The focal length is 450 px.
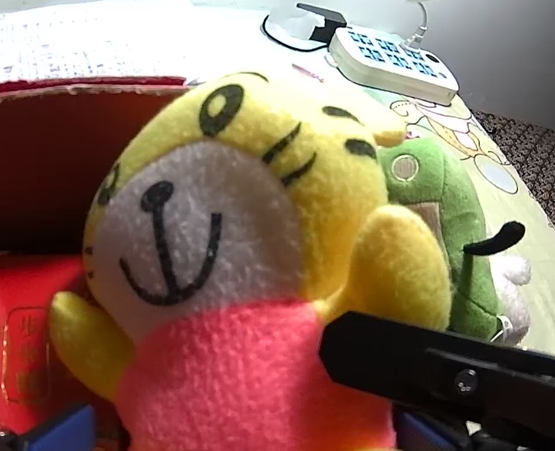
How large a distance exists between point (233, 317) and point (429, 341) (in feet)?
0.179

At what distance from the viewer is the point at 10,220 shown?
7.51 inches

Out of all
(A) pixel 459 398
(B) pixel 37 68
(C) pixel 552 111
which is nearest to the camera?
(A) pixel 459 398

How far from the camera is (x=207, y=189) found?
0.128m

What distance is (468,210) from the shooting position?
0.222 metres

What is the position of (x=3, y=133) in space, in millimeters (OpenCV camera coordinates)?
(-111, -42, 159)

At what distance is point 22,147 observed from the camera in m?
0.167

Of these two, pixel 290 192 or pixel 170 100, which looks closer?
pixel 290 192

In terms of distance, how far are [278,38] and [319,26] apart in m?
0.061

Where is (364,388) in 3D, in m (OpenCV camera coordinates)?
(0.019, 0.034, 0.091)

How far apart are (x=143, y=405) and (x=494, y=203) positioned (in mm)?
443

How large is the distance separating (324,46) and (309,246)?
1.643 ft

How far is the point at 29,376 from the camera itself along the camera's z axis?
15.8cm

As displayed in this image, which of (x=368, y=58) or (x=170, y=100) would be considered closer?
(x=170, y=100)

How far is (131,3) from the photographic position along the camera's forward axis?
468 millimetres

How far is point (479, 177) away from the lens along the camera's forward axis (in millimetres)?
476

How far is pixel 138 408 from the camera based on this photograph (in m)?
0.118

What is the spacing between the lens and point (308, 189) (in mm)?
122

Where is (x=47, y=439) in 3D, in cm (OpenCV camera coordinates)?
(-5.6, 5.0, 8.9)

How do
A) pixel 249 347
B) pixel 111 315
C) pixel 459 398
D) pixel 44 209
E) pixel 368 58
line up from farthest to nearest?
pixel 368 58 → pixel 44 209 → pixel 111 315 → pixel 249 347 → pixel 459 398

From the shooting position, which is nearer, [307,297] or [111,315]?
[307,297]

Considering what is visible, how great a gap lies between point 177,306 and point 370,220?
0.058 m

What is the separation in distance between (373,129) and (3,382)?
0.172m
